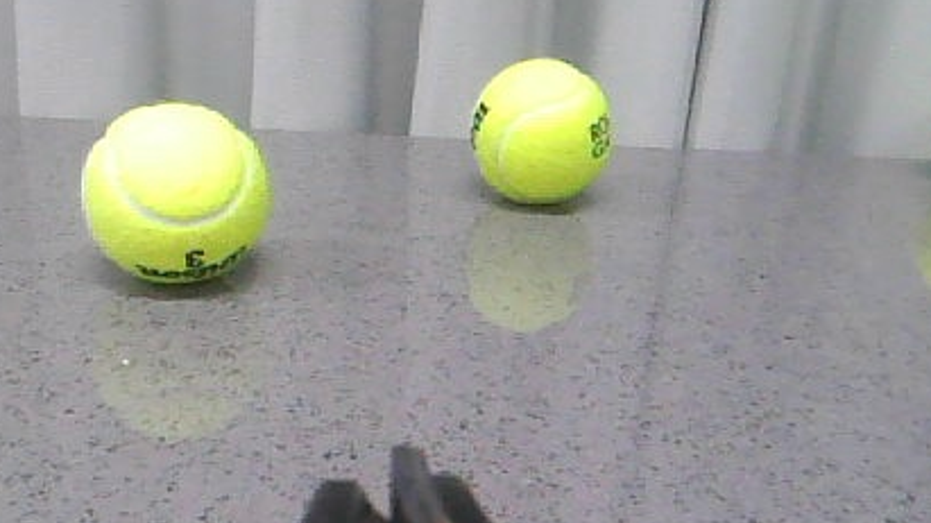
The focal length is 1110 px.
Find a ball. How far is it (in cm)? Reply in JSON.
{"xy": [173, 179], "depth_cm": 38.1}
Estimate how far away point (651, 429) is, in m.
0.331
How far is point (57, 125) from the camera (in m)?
0.642
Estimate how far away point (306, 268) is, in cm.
44.2
